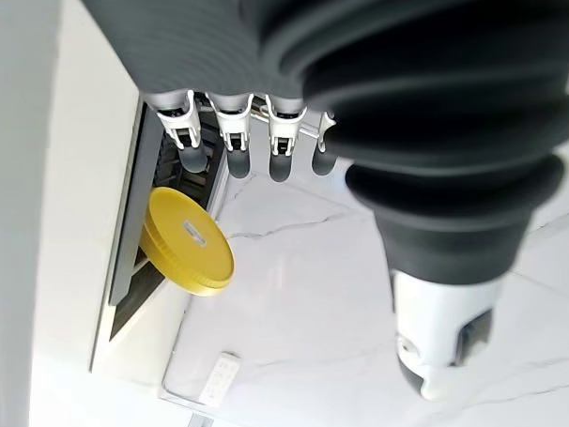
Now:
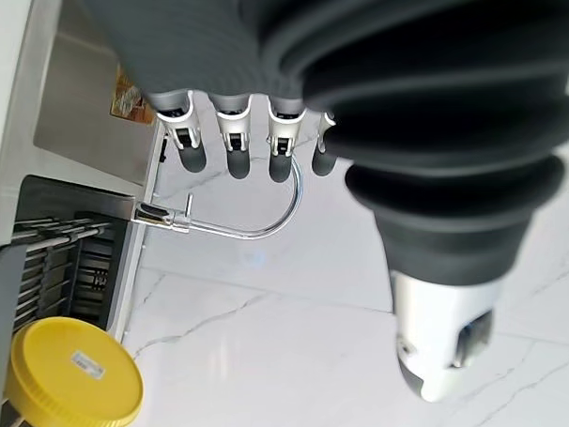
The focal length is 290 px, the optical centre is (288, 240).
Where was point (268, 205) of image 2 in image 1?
hidden
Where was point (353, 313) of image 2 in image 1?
hidden
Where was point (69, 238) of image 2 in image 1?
hidden
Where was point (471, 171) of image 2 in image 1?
on the gripper
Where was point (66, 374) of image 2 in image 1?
[179, 236]
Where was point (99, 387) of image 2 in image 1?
[202, 253]
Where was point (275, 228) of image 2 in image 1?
hidden
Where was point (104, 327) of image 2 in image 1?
[205, 208]
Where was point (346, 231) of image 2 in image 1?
hidden
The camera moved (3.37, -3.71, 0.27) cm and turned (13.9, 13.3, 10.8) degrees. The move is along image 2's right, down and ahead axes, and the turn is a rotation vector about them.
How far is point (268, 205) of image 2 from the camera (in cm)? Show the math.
Same point in image 1: hidden, so can't triangulate
Estimated depth ≈ 71.1 cm
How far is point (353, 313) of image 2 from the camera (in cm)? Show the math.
Same point in image 1: hidden, so can't triangulate
Estimated depth ≈ 79.4 cm
